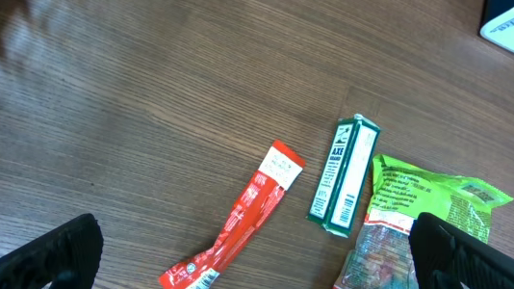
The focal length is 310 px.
So in this frame, is the gripper off to the right or the left of the green box seen at <332, 211>? -> left
Does forward motion of 20 cm put the gripper's fingertips on the far side of the point level with the green box seen at <332, 211>? -> Yes
If the green box seen at <332, 211> were picked up and set down at the red sachet seen at <190, 277>, which way would it have moved across the image: left or right? -> left
If the robot picked up the green box seen at <332, 211> and carried it over to the red sachet seen at <190, 277>, would it move up or down in the image? -> down
Is 7 cm forward too short, in the sense that the gripper's fingertips would stop short of the red sachet seen at <190, 277>? -> Yes
